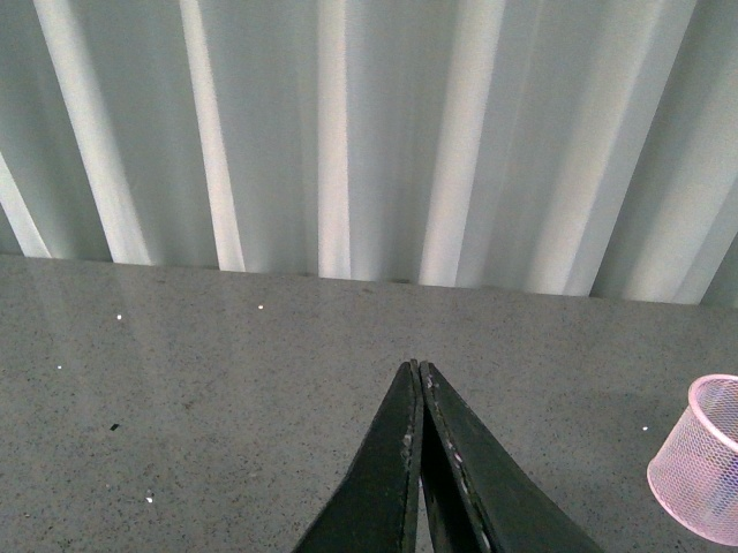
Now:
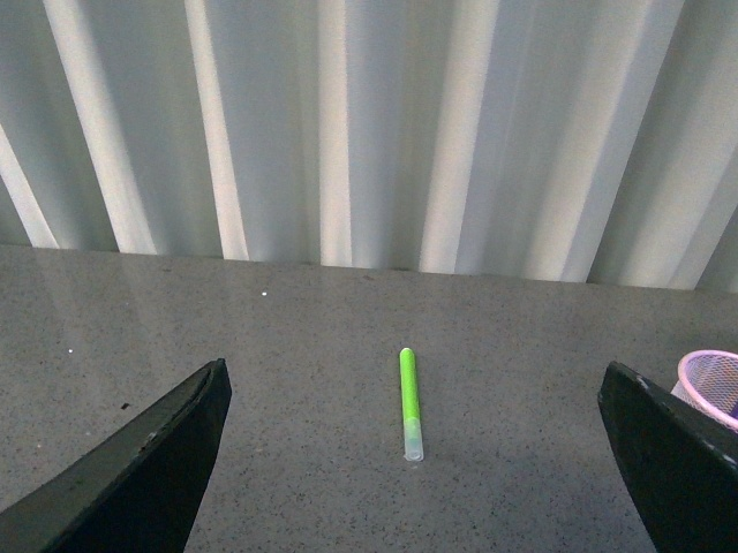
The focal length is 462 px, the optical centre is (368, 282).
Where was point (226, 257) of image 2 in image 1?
[222, 268]
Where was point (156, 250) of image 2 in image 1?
[150, 261]
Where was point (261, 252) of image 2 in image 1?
[257, 263]
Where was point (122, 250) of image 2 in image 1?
[116, 260]
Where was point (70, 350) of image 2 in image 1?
[59, 367]
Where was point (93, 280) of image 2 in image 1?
[86, 291]
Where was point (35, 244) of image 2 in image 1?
[26, 254]
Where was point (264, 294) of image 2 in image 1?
[260, 307]
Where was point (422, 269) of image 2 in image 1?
[422, 281]
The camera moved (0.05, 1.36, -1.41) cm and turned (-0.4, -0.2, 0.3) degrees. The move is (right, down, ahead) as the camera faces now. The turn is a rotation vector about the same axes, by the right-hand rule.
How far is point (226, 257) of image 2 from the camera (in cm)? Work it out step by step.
In image 1: (222, 268)
Lens distortion: small
With the camera's turn undone = (222, 268) rotated by (0.4, 0.2, -0.3) degrees = (224, 266)
Disparity in y = 266 − 257 = 9 px, too small to triangulate
Depth by eye ≈ 69.0 cm
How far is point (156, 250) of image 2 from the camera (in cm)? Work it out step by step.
In image 1: (150, 261)
Lens distortion: small
With the camera's turn undone = (150, 261) rotated by (0.4, 0.2, -0.3) degrees = (152, 259)
Disparity in y = 259 − 250 = 9 px, too small to triangulate
Depth by eye ≈ 69.0 cm
